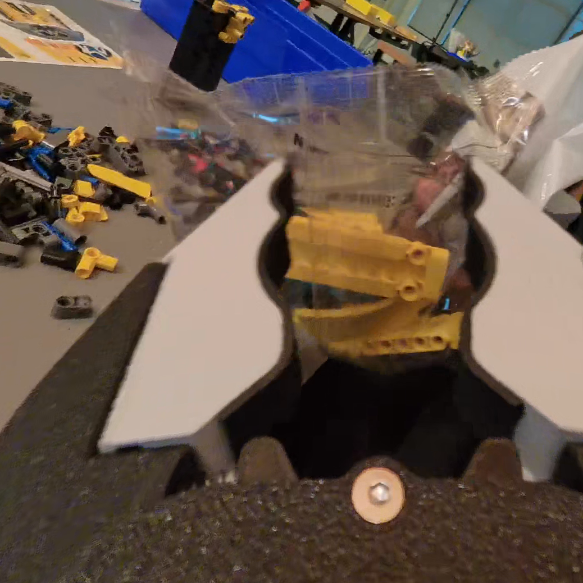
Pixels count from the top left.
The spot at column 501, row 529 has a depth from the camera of 5 cm.
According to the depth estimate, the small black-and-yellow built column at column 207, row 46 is 41 cm from the camera.
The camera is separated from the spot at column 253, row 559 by 5 cm.
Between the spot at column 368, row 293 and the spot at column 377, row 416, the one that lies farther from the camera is the spot at column 377, row 416.
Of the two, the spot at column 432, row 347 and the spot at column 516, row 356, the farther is the spot at column 432, row 347.
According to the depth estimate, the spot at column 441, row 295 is 15 cm from the camera.
